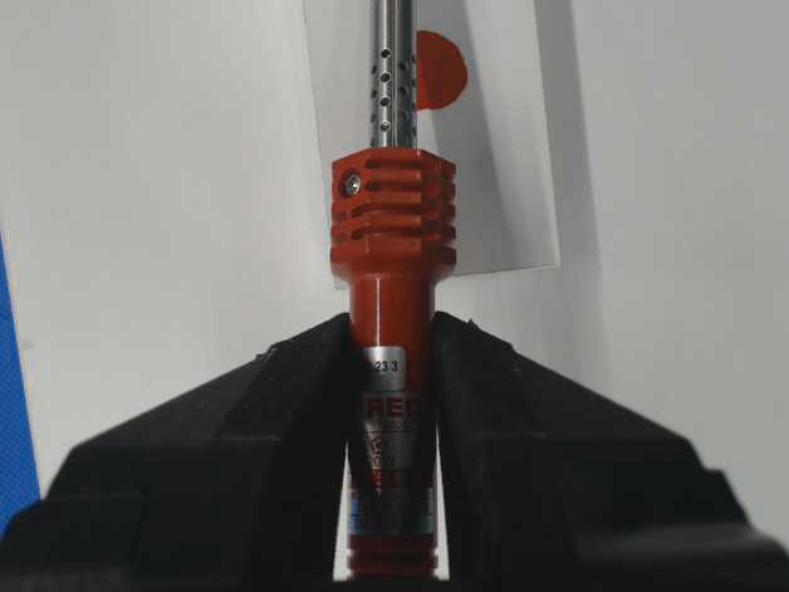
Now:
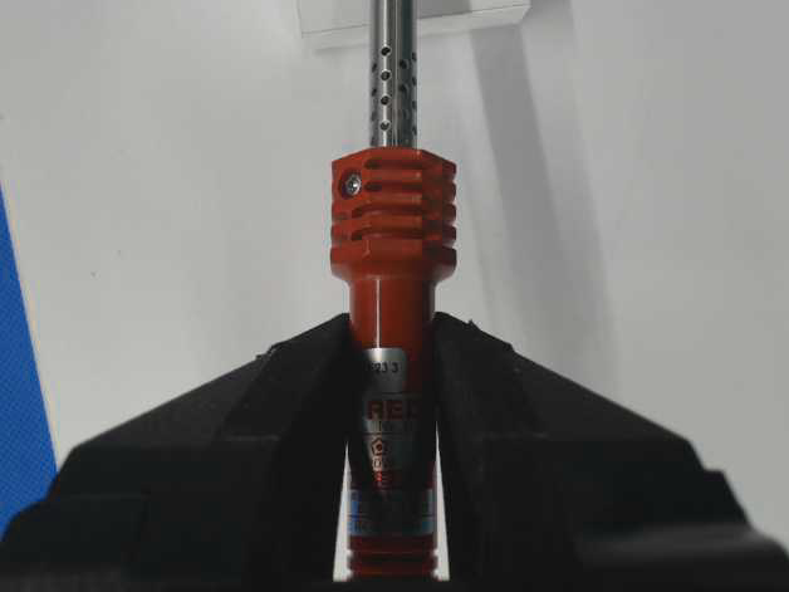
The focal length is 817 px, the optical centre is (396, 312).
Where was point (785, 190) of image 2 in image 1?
out of view
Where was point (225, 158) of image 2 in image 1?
hidden
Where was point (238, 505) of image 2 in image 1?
on the gripper
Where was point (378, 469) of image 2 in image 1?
moved
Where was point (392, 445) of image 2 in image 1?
moved
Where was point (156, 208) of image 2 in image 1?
hidden
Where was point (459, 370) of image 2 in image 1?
on the gripper
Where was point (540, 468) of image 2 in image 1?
on the gripper
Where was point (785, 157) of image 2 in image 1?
out of view
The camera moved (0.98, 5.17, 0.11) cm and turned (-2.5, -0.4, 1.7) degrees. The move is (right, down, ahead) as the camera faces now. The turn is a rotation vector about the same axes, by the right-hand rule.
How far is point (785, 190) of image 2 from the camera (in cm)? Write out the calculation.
Match in image 1: out of view, so can't triangulate
Depth ≈ 21.7 cm
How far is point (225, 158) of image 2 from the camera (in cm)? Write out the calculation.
Match in image 1: hidden, so can't triangulate
Depth ≈ 21.3 cm
